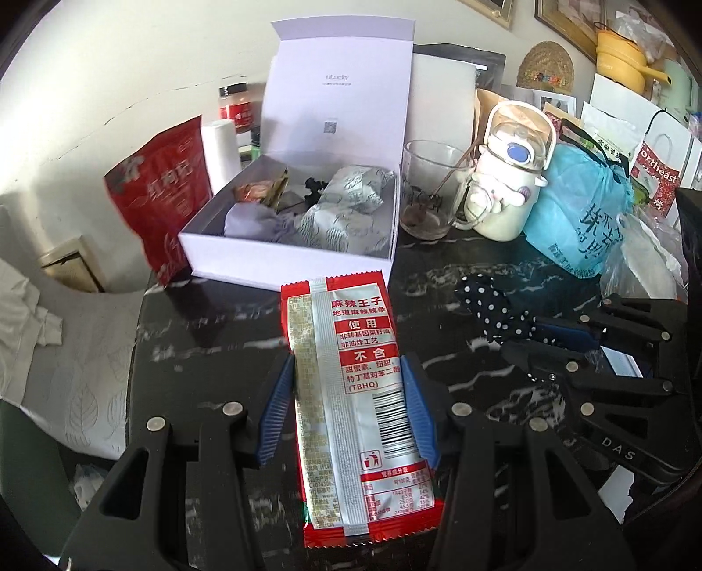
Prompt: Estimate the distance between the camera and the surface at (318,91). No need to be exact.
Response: roughly 0.34 meters

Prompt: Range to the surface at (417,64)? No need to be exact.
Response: roughly 0.31 meters

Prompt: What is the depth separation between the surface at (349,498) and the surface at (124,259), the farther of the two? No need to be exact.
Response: roughly 0.53 meters

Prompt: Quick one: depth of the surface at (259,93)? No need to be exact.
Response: roughly 0.46 meters

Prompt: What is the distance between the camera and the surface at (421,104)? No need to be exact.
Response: roughly 0.34 meters

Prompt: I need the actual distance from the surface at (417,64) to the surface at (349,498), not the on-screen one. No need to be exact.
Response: roughly 0.50 meters

